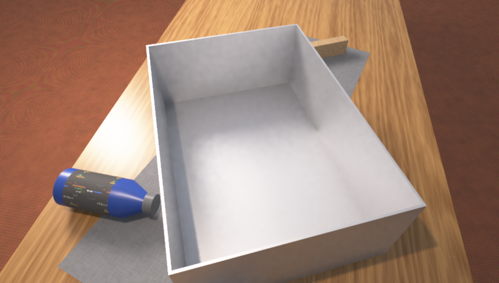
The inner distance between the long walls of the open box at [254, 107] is 260 millimeters.
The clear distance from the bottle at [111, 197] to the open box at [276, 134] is 18 millimeters.
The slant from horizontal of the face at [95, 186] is 8 deg.
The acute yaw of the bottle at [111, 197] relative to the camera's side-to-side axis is 12 deg.
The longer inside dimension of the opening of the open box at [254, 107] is 373 millimeters.
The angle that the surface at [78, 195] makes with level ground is 44 deg.
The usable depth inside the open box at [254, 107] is 130 millimeters.
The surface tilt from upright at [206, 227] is 90 deg.
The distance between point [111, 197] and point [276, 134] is 288 millimeters.
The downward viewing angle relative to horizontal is 50 deg.
